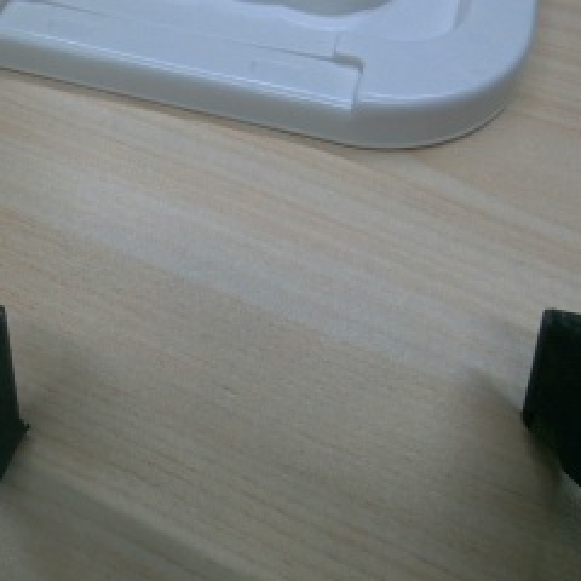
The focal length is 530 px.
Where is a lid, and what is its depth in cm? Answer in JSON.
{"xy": [243, 56], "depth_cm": 12.5}
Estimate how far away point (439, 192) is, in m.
0.12
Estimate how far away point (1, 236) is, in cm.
11.5
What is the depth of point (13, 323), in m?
0.11
